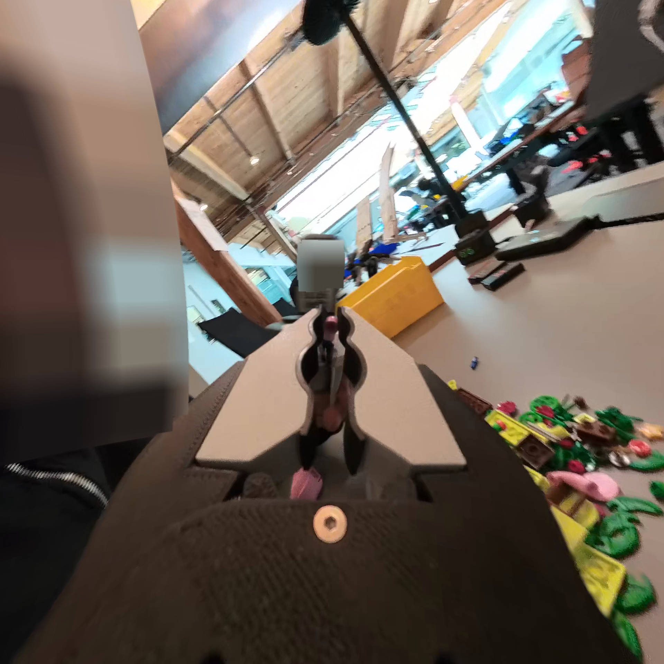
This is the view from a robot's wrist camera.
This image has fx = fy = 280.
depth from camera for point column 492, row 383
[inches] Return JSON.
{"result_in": 10.8}
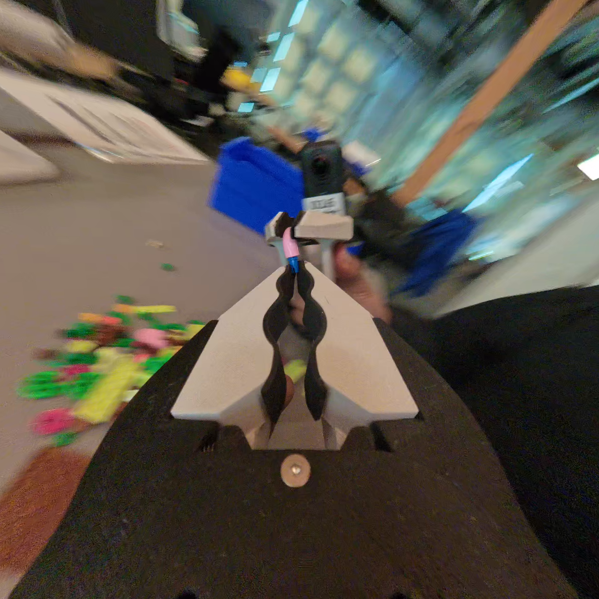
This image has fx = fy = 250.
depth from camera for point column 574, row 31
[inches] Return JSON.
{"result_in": 75.8}
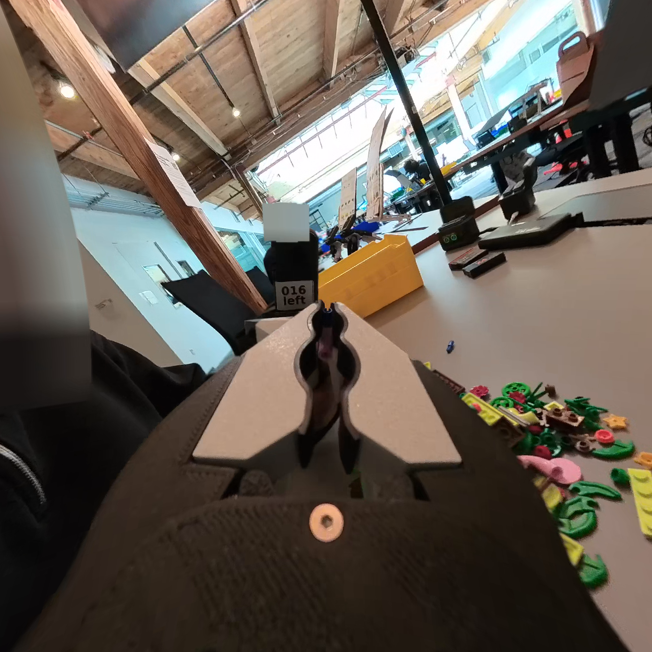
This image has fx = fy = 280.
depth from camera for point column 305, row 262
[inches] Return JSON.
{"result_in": 10.7}
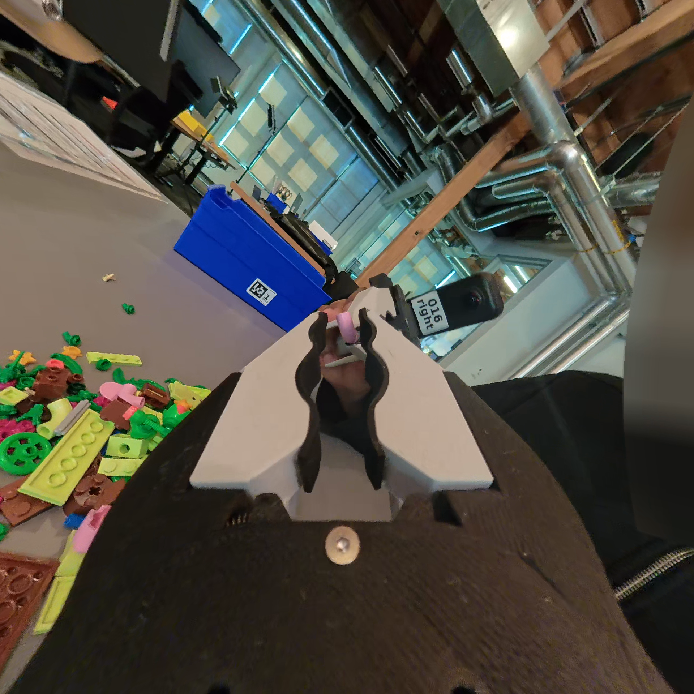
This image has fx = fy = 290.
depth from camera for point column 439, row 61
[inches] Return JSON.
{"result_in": 128.4}
